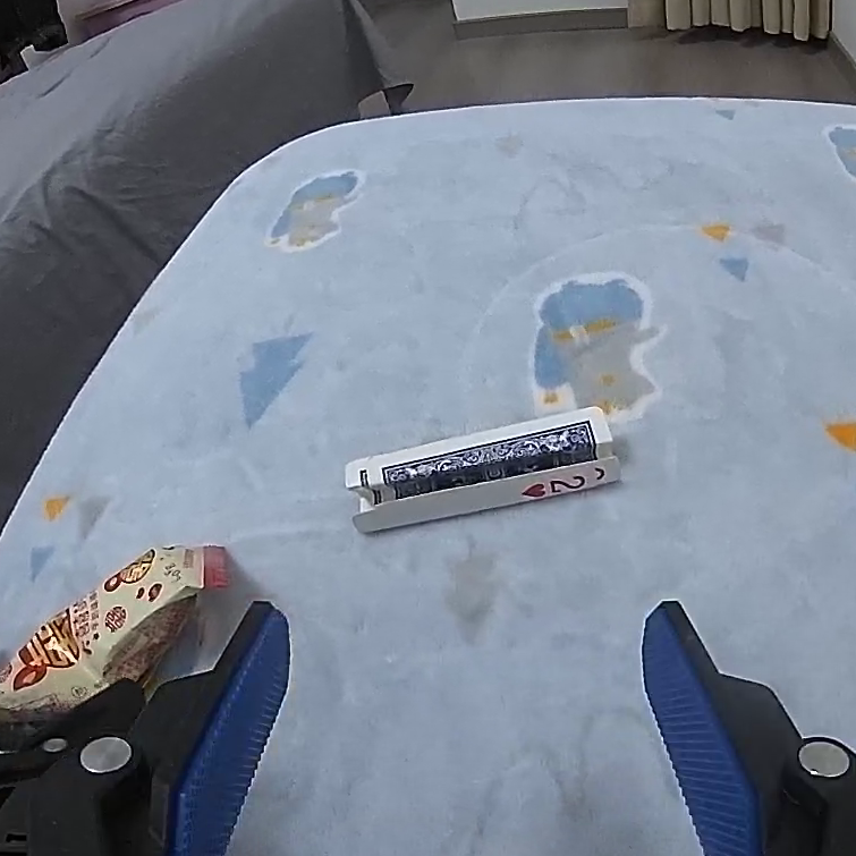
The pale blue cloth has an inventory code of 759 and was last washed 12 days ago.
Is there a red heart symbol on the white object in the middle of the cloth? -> Yes, there is a red heart next to the number on it.
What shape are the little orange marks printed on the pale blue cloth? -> Triangles
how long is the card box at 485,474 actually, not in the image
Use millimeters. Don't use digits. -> ninety-three millimetres
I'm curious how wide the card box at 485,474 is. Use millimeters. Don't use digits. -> twenty-eight millimetres
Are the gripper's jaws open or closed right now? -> The gripper's jaws are open.
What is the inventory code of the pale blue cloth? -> 759
